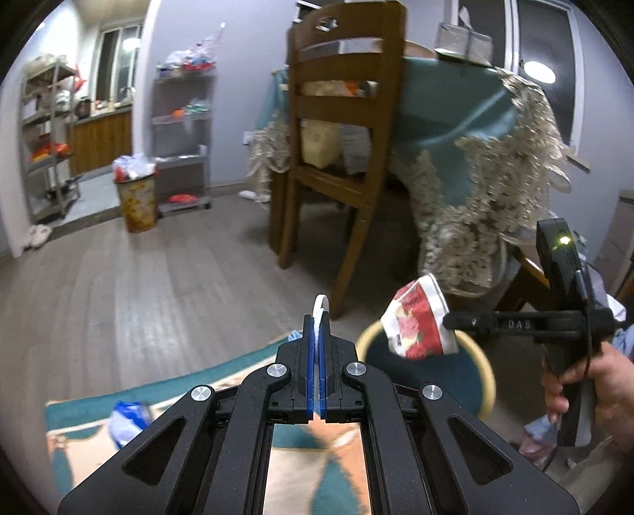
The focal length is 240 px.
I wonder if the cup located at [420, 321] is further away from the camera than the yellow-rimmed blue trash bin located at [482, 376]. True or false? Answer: False
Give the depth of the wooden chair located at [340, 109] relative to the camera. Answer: 498 millimetres
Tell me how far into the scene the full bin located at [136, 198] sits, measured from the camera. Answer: 919 millimetres
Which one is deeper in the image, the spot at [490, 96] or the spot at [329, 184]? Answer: The spot at [329, 184]
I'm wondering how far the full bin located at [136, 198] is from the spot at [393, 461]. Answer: 1309 millimetres
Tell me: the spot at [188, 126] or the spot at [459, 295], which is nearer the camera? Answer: The spot at [459, 295]
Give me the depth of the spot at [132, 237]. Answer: 985 millimetres
